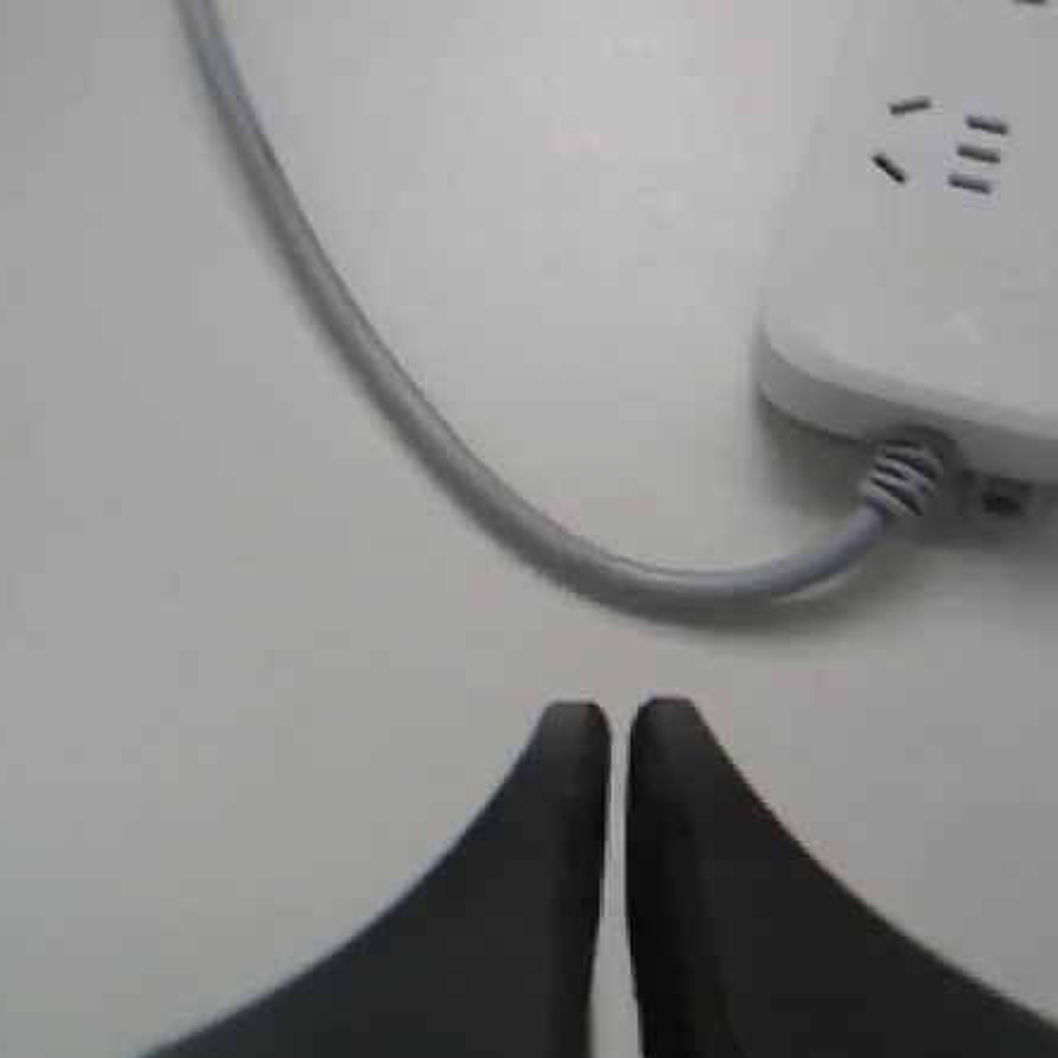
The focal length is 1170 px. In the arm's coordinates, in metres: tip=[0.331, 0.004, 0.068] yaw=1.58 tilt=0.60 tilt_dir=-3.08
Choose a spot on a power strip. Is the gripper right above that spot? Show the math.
Power strip: pixel (987, 256)
Where the gripper would land: (641, 825)
Error right in the image ≈ 0.062 m
Error up in the image ≈ 0.097 m
Image right, in the arm's axes = (cos(yaw), sin(yaw)) = (cos(1.58), sin(1.58)) = (-0.009, 1.000)
Image up, in the arm's axes = (-sin(yaw), cos(yaw)) = (-1.000, -0.009)
Move = error right × image right + error up × image up = 0.062 × (-0.009, 1.000) + 0.097 × (-1.000, -0.009) = (-0.098, 0.061) m
Goal = tip + move = (0.331, 0.004) + (-0.098, 0.061) = (0.233, 0.065) m
Length of the move = √((-0.098)² + 0.061²) = 0.115 m
Lined up (within 0.02 m)? 0.115 ≥ 0.02, so no
